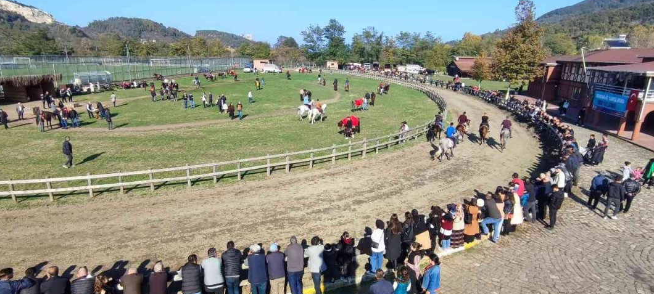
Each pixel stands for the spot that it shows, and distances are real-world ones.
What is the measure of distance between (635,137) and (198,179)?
26.2 m

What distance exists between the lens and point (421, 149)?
2153cm

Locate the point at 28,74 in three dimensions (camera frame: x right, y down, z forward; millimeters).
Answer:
(-30595, -7382, 36531)

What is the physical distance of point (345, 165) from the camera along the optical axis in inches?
721

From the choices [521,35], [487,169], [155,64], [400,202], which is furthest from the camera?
[155,64]

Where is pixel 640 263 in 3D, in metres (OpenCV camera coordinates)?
(8.41, 3.14, 10.63)

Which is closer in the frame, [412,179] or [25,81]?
[412,179]

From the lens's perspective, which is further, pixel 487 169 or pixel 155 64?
pixel 155 64

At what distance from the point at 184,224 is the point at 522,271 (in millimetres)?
9852

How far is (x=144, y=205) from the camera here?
43.2ft

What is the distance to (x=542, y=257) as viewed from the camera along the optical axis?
10662 mm

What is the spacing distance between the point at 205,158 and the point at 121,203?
577cm

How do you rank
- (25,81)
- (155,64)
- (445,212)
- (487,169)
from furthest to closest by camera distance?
(155,64) → (25,81) → (487,169) → (445,212)

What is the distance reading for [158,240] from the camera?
1089cm

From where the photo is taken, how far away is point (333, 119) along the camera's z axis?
96.4 ft

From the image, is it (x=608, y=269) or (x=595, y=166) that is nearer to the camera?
(x=608, y=269)

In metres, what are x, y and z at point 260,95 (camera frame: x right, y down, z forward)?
(-7.53, -5.82, 41.77)

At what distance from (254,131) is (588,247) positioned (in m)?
19.0

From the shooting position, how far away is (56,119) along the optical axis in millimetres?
26850

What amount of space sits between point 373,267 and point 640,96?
24.8m

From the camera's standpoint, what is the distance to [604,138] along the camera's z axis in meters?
19.1

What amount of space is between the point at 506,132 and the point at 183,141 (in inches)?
741

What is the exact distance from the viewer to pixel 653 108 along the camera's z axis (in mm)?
24684
